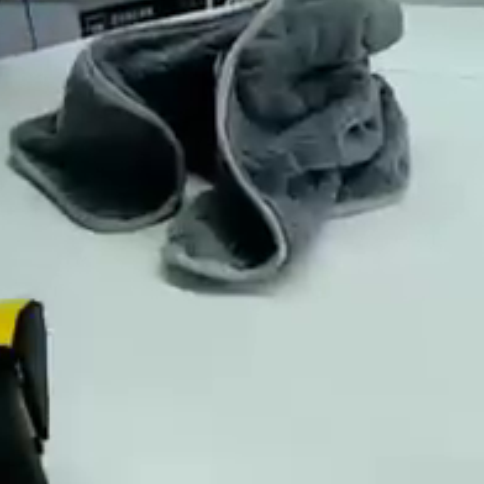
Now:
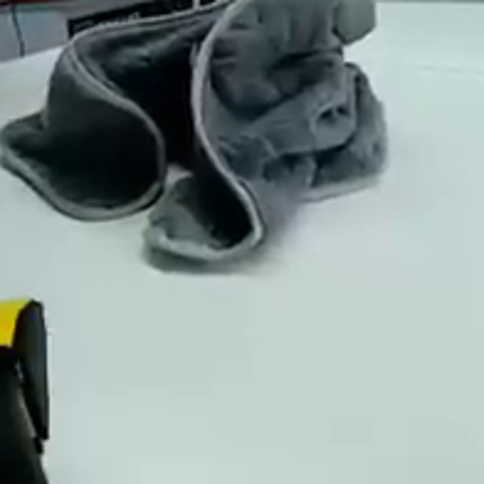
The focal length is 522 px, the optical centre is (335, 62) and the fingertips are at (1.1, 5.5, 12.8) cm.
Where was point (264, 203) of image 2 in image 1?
[288, 221]
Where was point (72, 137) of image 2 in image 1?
[87, 142]
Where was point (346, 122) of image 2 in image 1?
[373, 136]
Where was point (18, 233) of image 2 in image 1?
[27, 238]
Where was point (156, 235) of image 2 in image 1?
[175, 252]
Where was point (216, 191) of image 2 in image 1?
[238, 207]
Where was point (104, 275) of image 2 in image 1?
[119, 289]
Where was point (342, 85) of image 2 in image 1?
[369, 98]
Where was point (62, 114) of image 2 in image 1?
[78, 120]
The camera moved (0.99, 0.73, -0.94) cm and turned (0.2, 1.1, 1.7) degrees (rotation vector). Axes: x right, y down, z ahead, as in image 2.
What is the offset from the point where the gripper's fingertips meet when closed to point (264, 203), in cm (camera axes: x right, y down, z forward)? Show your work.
Same point in image 1: (288, 221)
Lens distortion: small
With the camera's turn undone = (288, 221) rotated by (-0.2, -1.1, -1.7) degrees = (283, 225)
Disparity in y = 225 - 203 = 22 px
Pixels from centre = 225 - 62 = 163 px
Depth = (focal length × move down - pixels from centre × move ahead) / disparity = (522 × 0.73 - 163 × (-0.94)) / 22 = (381.06 - (-153.22)) / 22 = 534.28 / 22 = 24.3 cm
Right of the camera ≈ -3.4 cm
Down from the camera ≈ 6.8 cm
From the fingertips = (right, down, depth) - fingertips = (-3.4, 6.8, 24.3) - (1.1, 5.5, 12.8) = (-4.5, 1.3, 11.5) cm
Between the fingers? no
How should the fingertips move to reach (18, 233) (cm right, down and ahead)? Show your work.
Same point in image 1: (27, 238)
Lens distortion: too large to triangulate
Estimated depth ≈ 24.0 cm
Right of the camera ≈ -17.6 cm
Down from the camera ≈ 9.5 cm
From the fingertips = (right, down, depth) - fingertips = (-17.6, 9.5, 24.0) - (1.1, 5.5, 12.8) = (-18.7, 4.0, 11.2) cm
Between the fingers? no
